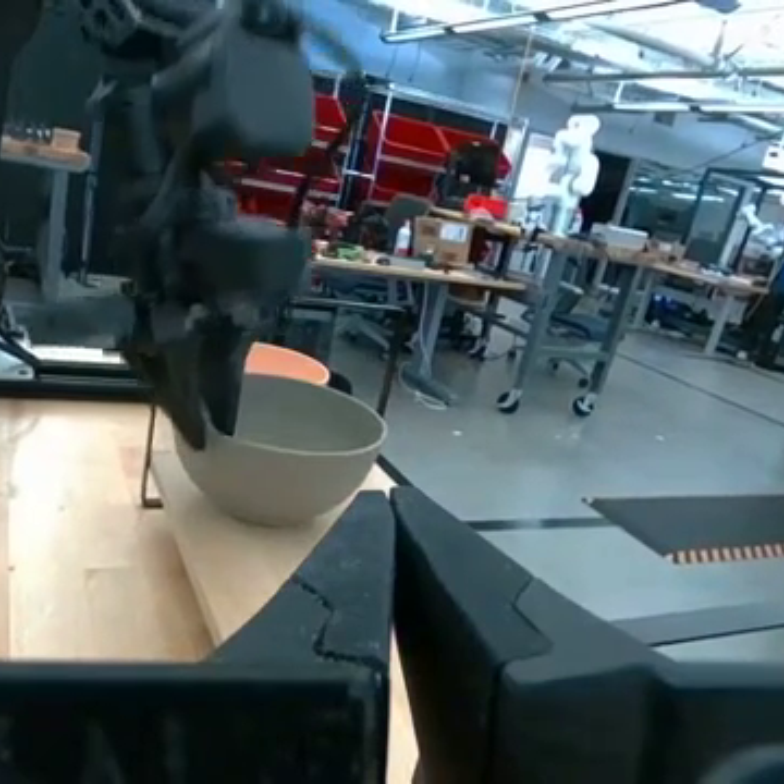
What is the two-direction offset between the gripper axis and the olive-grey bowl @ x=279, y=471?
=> You'd move 3.2cm left and 13.2cm down.
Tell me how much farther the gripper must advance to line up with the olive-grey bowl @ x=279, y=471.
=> About 28.2cm along the axis.
